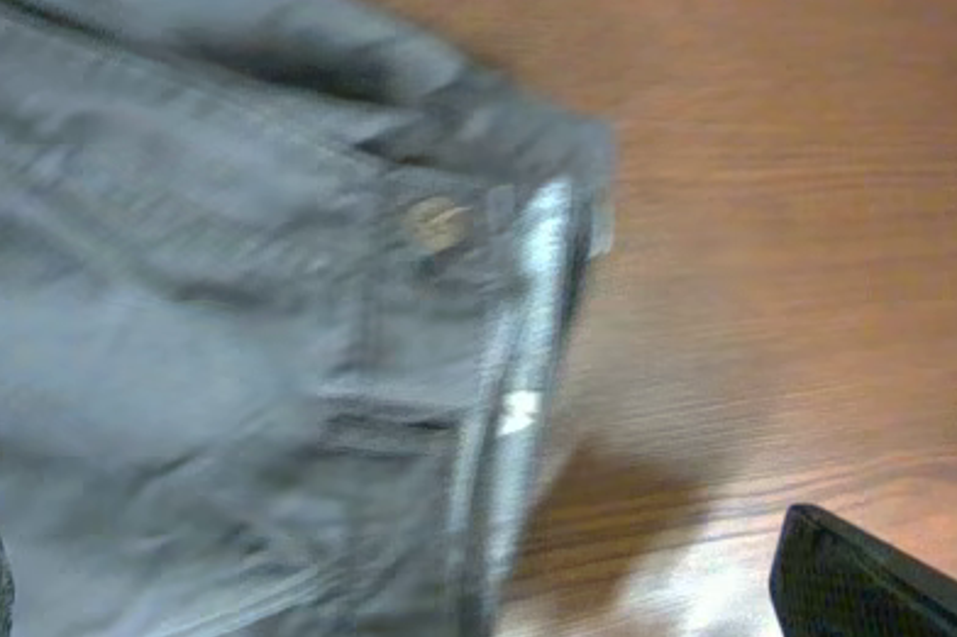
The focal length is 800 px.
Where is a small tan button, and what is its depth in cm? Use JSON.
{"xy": [435, 218], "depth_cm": 26.2}
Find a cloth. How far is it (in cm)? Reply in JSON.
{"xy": [169, 233], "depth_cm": 24.4}
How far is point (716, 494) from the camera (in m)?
0.38
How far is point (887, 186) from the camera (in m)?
0.41
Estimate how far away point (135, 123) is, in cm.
23.4
